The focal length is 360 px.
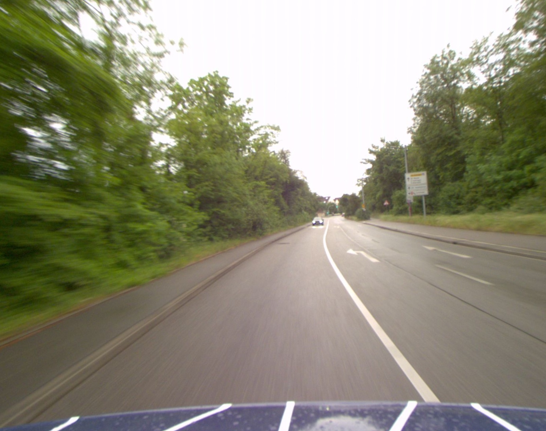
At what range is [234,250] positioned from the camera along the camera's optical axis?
17602mm

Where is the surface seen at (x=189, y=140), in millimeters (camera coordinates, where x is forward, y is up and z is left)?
(22056, 4518, 4900)

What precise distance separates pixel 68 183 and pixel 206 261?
19.2ft

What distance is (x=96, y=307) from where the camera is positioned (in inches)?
268

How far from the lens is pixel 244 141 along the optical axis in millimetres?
35083

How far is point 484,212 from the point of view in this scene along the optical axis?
959 inches

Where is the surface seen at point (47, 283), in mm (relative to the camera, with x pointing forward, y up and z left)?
(6512, -1191, 3921)

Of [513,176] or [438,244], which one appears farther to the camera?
[513,176]

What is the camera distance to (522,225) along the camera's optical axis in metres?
16.7

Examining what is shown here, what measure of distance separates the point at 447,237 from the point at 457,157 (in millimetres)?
18124

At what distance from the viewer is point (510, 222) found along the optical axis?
17.1 m

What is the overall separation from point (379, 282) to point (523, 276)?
11.1 ft

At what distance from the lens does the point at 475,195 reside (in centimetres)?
2625

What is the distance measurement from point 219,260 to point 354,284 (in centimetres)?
655

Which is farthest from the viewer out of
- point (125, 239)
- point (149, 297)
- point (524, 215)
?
point (524, 215)

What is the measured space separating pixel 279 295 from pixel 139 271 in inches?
170

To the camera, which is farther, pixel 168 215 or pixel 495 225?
pixel 495 225

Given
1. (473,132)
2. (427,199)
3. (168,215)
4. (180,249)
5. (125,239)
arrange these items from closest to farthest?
(125,239) → (180,249) → (168,215) → (473,132) → (427,199)

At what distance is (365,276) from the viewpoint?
980 centimetres

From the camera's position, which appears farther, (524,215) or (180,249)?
(524,215)

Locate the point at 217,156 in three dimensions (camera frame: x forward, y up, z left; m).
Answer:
(22.93, 3.67, 3.37)

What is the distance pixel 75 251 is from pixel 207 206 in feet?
42.1

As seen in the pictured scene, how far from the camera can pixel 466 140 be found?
108 ft
